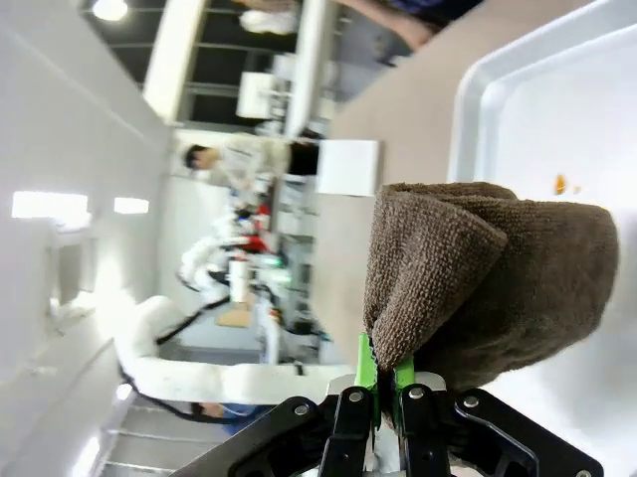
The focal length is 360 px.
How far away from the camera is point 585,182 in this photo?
217mm

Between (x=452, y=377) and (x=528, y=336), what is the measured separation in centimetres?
3.6

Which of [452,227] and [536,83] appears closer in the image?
[452,227]

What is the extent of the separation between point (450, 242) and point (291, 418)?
0.224 feet

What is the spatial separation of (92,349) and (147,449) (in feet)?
3.981

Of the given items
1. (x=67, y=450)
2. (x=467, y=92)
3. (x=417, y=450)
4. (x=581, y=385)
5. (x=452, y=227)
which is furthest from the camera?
(x=67, y=450)

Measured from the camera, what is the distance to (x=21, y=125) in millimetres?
1701

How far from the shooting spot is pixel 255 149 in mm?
2298

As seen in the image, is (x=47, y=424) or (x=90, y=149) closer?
(x=47, y=424)

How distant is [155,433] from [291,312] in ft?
8.432

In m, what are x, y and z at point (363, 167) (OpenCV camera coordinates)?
(0.093, -0.151, 0.653)

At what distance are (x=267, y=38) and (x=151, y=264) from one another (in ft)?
13.664

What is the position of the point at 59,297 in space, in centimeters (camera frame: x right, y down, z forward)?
(-205.7, 39.3, 243.3)

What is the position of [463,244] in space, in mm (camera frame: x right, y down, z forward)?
(45, -1, 102)

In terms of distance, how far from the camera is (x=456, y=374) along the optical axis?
13.2 centimetres

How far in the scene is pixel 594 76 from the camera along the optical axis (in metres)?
0.196

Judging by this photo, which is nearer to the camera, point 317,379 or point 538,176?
point 538,176

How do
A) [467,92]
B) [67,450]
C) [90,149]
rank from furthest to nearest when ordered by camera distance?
[90,149], [67,450], [467,92]

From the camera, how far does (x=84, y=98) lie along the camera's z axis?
2.491 meters

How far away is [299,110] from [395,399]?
1.867 meters

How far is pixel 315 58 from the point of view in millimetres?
1661

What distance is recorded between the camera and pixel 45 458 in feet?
6.071

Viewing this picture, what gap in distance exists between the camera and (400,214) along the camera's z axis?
119 millimetres
